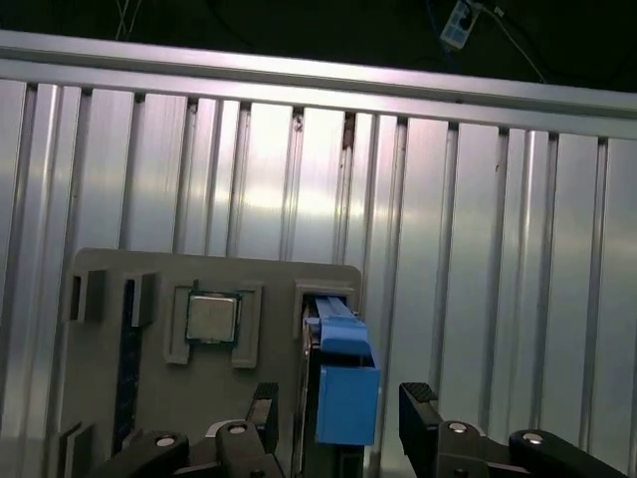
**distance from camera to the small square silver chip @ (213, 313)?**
272 millimeters

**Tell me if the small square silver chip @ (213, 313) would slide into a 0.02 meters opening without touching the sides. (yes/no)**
No

